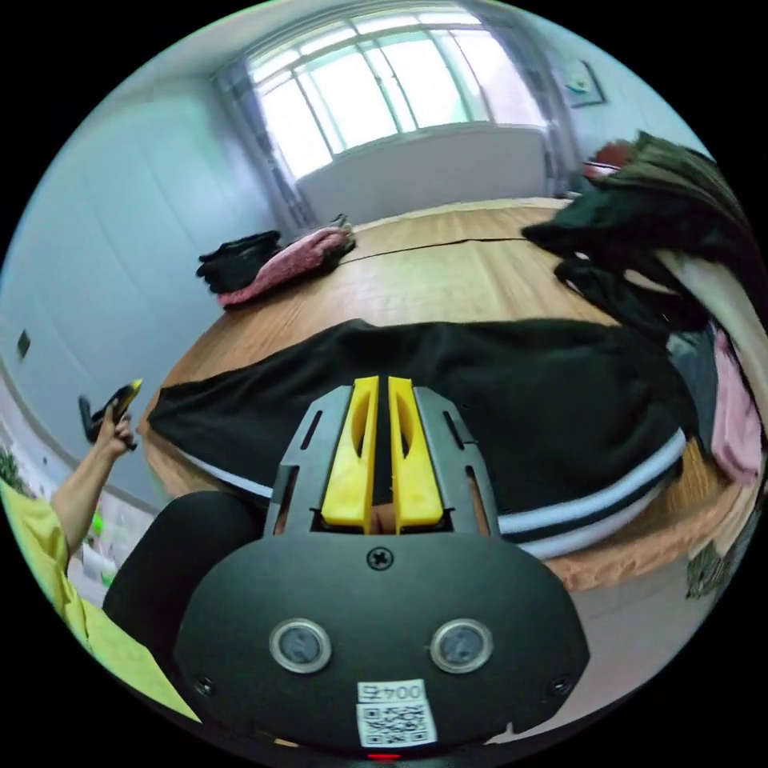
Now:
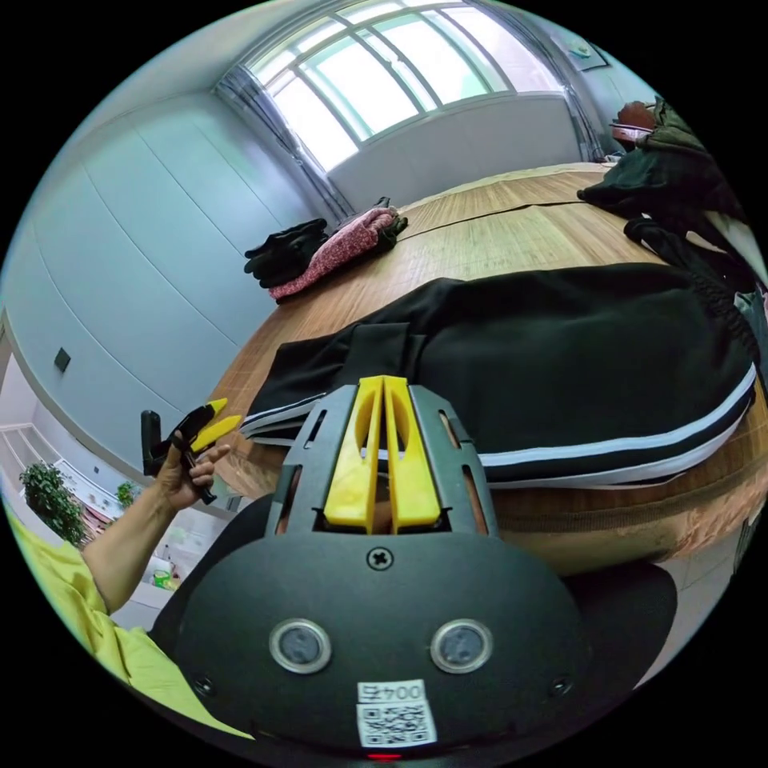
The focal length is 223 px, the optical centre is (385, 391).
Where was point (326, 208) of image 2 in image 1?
[290, 215]
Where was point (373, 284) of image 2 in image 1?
[305, 307]
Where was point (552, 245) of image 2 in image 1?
[472, 282]
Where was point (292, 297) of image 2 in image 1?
[237, 306]
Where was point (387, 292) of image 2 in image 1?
[313, 319]
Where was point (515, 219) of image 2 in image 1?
[449, 253]
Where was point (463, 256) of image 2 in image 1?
[388, 287]
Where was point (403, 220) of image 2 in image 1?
[352, 241]
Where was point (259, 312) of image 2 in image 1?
[209, 314]
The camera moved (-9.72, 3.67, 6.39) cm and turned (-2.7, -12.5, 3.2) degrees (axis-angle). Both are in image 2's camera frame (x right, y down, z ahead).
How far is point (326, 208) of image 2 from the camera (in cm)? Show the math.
Same point in image 1: (290, 215)
Lens distortion: too large to triangulate
Estimated depth ≈ 234.4 cm
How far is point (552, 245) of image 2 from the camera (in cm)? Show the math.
Same point in image 1: (472, 282)
Lens distortion: too large to triangulate
Estimated depth ≈ 40.0 cm
